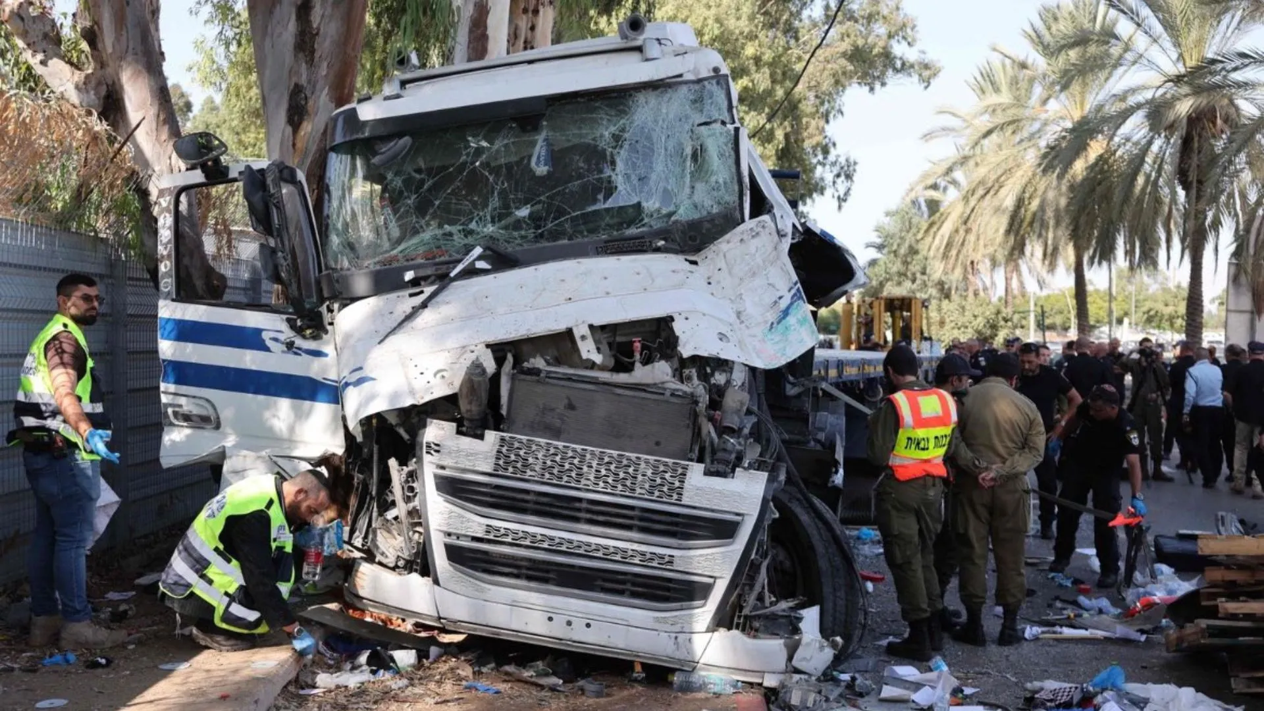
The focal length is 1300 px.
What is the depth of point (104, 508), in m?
6.637
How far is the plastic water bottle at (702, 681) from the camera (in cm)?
587.1
